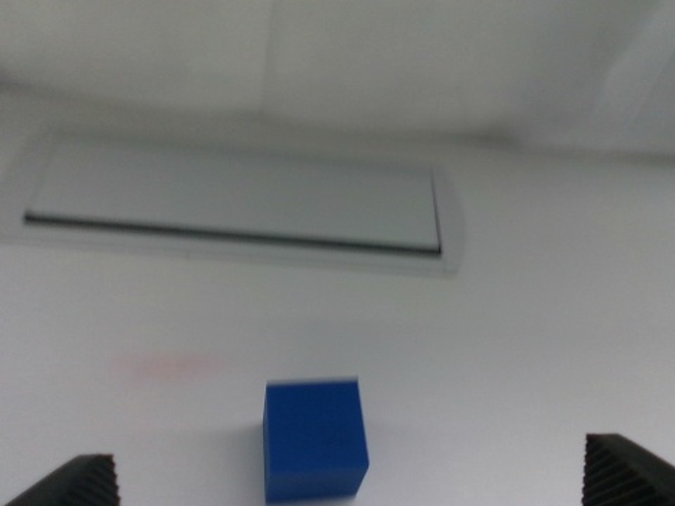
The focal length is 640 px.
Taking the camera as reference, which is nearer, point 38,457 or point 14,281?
point 38,457

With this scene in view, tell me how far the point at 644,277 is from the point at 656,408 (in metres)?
0.121

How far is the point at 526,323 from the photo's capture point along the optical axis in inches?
18.10

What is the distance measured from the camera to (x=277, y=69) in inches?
20.55

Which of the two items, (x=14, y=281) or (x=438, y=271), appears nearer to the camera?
(x=14, y=281)

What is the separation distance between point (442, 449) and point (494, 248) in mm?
180

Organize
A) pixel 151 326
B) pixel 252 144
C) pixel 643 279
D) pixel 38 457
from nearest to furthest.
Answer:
pixel 38 457
pixel 151 326
pixel 643 279
pixel 252 144

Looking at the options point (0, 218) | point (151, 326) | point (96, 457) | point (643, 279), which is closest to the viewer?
point (96, 457)

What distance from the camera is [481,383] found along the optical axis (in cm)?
42.3

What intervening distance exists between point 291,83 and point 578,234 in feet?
0.886

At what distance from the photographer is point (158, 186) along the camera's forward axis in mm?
500

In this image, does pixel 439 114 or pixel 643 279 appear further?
pixel 439 114

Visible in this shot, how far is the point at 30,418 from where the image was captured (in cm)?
37.6

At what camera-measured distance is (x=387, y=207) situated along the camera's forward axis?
0.515 meters

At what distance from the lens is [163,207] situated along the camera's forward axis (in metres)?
0.488

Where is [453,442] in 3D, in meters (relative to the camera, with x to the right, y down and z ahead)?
(0.072, 0.118, 0.393)

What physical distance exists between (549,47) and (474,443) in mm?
314

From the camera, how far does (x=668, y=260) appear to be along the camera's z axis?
0.514 meters

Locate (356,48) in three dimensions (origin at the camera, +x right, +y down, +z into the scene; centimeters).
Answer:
(1.5, -16.2, 50.4)

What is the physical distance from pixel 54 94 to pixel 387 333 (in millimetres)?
350

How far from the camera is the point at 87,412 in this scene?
38.3 cm

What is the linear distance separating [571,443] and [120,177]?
377mm

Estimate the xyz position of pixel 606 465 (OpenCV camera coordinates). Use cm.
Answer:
(4.7, 3.8, 11.0)
